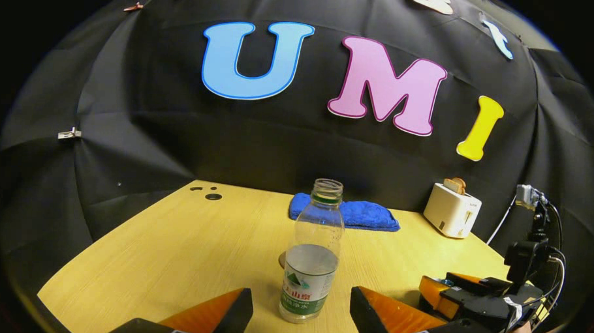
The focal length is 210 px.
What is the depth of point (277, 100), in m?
0.528
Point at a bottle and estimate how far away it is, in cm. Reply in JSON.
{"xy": [311, 268], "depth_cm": 19.9}
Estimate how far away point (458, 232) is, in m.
0.589
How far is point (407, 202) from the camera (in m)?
0.738
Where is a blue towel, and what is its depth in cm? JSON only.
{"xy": [365, 216], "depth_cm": 59.9}
